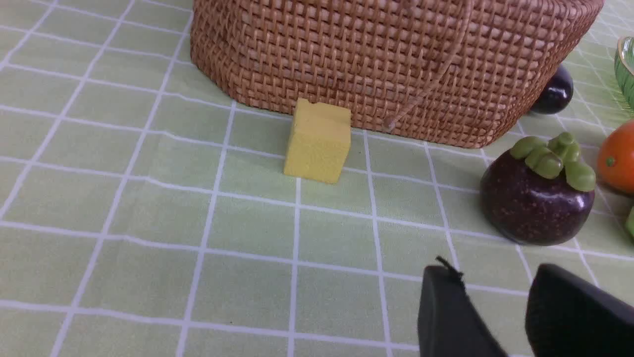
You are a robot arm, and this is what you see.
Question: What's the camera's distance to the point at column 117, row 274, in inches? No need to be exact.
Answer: It's 8 in away.

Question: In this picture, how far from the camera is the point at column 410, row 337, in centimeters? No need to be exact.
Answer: Close to 23 cm.

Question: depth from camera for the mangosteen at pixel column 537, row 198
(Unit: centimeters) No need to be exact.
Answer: About 26 cm.

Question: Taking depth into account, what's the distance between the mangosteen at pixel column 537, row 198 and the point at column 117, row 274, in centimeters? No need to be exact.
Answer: That's roughly 23 cm.

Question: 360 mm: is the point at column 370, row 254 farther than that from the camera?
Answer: No.

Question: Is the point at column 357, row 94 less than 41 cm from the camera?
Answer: Yes.

